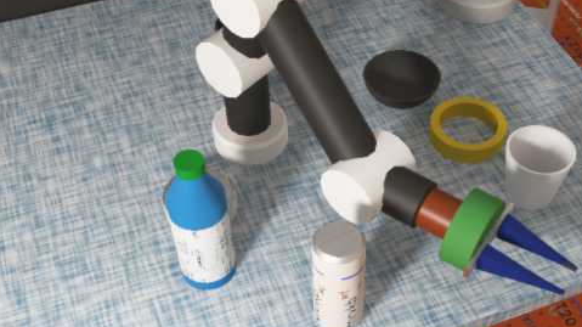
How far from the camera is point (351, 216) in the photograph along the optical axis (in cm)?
90.4

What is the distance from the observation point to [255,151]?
1.04m

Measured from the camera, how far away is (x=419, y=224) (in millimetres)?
869

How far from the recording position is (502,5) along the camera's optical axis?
1.22m

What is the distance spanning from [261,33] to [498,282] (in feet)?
1.24

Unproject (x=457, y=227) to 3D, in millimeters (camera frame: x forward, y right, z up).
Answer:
(825, 167, -64)

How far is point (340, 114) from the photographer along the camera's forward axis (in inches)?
34.49

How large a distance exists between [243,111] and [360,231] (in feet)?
0.89

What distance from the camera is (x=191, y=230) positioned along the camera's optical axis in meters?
0.85

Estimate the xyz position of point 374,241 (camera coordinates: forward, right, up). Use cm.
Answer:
(96.8, 9.8, -9.1)

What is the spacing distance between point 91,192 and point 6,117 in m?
0.19

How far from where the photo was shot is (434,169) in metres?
1.04

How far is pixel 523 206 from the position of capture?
0.99 meters

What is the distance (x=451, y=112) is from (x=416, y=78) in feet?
0.27

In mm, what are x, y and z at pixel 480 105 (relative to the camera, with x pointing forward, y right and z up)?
(1086, 248, 77)

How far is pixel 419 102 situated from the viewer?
108.6 centimetres

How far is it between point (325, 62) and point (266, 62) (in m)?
0.11
